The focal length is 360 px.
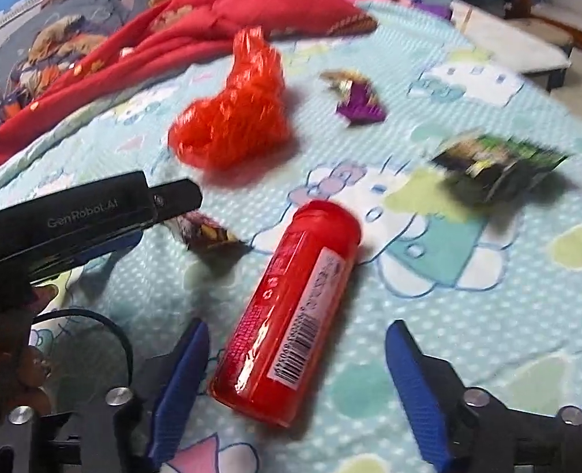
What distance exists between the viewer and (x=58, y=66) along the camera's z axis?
4.770ft

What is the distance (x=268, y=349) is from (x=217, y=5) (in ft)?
1.59

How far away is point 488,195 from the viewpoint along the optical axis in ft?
0.47

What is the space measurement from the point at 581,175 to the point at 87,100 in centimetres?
56.4

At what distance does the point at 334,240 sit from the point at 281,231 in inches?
1.93

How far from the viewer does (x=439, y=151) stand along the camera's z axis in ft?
0.64

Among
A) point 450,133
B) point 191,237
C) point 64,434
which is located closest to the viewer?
point 64,434

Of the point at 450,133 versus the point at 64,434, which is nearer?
the point at 64,434

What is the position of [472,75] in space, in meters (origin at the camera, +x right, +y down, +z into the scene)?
(0.149, -0.134, 0.244)

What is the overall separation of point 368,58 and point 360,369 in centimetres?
29.5

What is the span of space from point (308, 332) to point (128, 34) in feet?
2.06

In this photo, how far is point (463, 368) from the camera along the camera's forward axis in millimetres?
116

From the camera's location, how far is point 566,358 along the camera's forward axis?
0.10 metres

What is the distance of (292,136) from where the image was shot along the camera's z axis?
0.25 m

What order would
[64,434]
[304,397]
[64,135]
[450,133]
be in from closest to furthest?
1. [64,434]
2. [304,397]
3. [450,133]
4. [64,135]

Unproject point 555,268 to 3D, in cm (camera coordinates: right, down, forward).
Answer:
(11.9, 1.4, 12.7)

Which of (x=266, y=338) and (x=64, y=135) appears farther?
(x=64, y=135)

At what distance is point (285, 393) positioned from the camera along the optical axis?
0.11 m

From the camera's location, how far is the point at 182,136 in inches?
8.47

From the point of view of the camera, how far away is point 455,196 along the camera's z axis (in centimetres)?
17.3

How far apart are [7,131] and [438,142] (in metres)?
0.62

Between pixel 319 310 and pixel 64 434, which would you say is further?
pixel 319 310

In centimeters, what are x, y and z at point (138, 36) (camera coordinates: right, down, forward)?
(-27.4, -35.8, 51.9)
